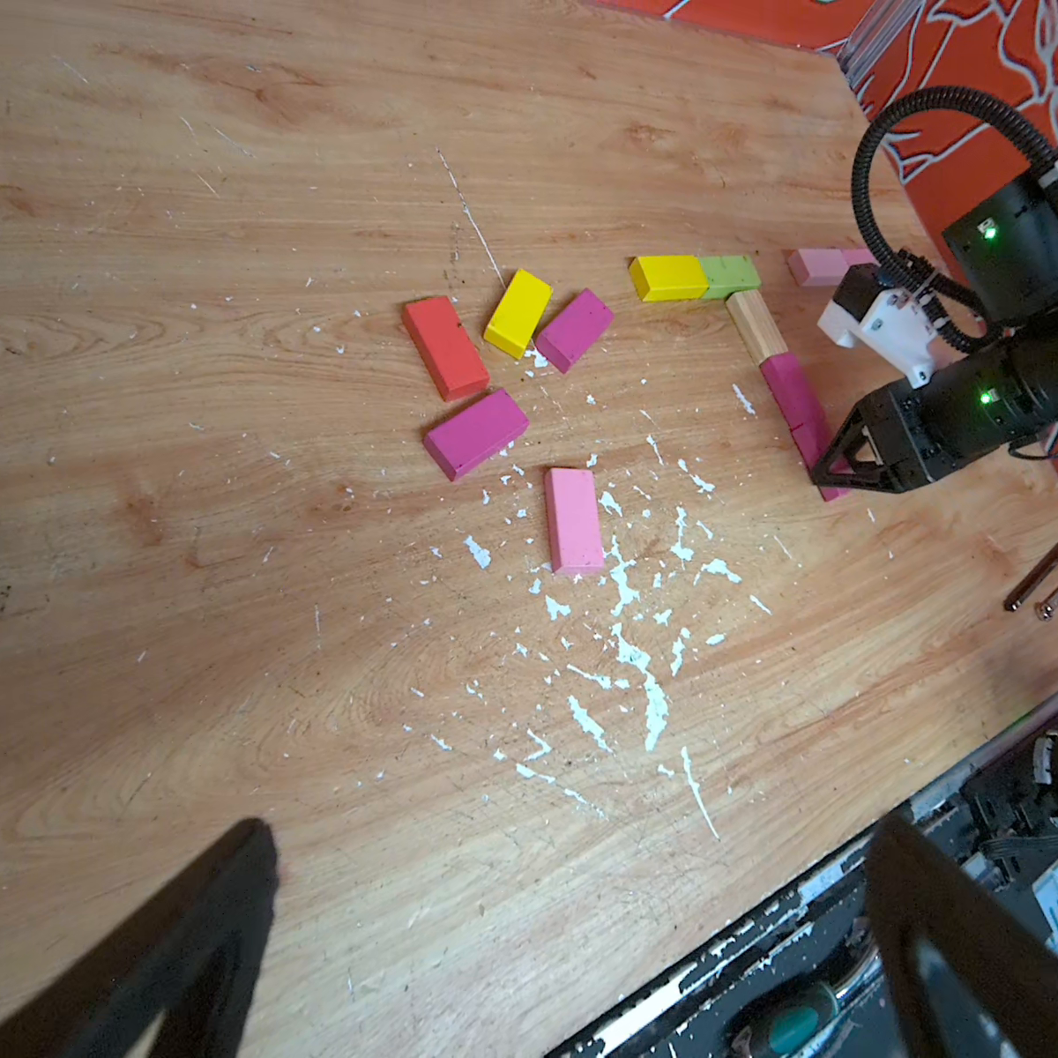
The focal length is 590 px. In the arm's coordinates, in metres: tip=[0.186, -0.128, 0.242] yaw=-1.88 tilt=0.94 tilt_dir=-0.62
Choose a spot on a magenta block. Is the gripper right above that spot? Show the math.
Magenta block: at (582, 321)
Going straight down, the gripper lands at: (389, 808)
Error right in the picture ≈ 0.095 m
Error up in the picture ≈ 0.287 m
Picture right, in the arm's axes = (cos(yaw), sin(yaw)) = (cos(-1.88), sin(-1.88)) = (-0.304, -0.953)
Picture up, in the arm's axes = (-sin(yaw), cos(yaw)) = (0.953, -0.304)
Move = error right · picture right + error up · picture up = 0.095 · (-0.304, -0.953) + 0.287 · (0.953, -0.304) = (0.245, -0.178) m
Target = tip + move = (0.186, -0.128) + (0.245, -0.178) = (0.431, -0.306) m
Length of the move = √(0.245² + (-0.178)²) = 0.303 m
Lined up (within 0.02 m)? 0.303 ≥ 0.02, so no
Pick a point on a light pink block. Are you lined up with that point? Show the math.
Light pink block: at (570, 487)
Going straight down, the gripper lands at: (389, 808)
Error right in the picture ≈ 0.088 m
Error up in the picture ≈ 0.168 m
Picture right, in the arm's axes = (cos(yaw), sin(yaw)) = (cos(-1.88), sin(-1.88)) = (-0.304, -0.953)
Picture up, in the arm's axes = (-sin(yaw), cos(yaw)) = (0.953, -0.304)
Move = error right · picture right + error up · picture up = 0.088 · (-0.304, -0.953) + 0.168 · (0.953, -0.304) = (0.133, -0.135) m
Target = tip + move = (0.186, -0.128) + (0.133, -0.135) = (0.319, -0.263) m
Length of the move = √(0.133² + (-0.135)²) = 0.190 m
Lined up (within 0.02 m)? 0.190 ≥ 0.02, so no
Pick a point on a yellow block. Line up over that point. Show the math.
Yellow block: at (523, 302)
Going straight down, the gripper lands at: (389, 808)
Error right in the picture ≈ 0.053 m
Error up in the picture ≈ 0.289 m
Picture right, in the arm's axes = (cos(yaw), sin(yaw)) = (cos(-1.88), sin(-1.88)) = (-0.304, -0.953)
Picture up, in the arm's axes = (-sin(yaw), cos(yaw)) = (0.953, -0.304)
Move = error right · picture right + error up · picture up = 0.053 · (-0.304, -0.953) + 0.289 · (0.953, -0.304) = (0.259, -0.138) m
Target = tip + move = (0.186, -0.128) + (0.259, -0.138) = (0.445, -0.266) m
Length of the move = √(0.259² + (-0.138)²) = 0.293 m
Lined up already (within 0.02 m)? 0.293 ≥ 0.02, so no
